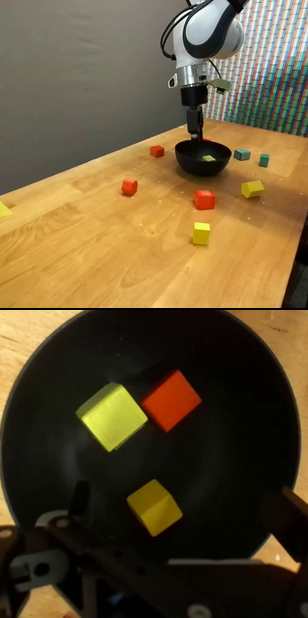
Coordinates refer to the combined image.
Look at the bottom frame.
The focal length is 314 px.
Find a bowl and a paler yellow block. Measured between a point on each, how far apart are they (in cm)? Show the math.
Bowl: at (233, 443), depth ≈ 22.7 cm
Paler yellow block: at (113, 418), depth ≈ 19.9 cm
Difference across the image ≈ 8.7 cm
Depth difference = 22.7 − 19.9 = 2.8 cm
Total distance = √(difference across the image² + depth difference²) = √(8.7² + 2.8²) = 9.1 cm
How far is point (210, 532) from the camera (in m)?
0.221
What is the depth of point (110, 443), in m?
0.204
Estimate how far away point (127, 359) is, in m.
0.210
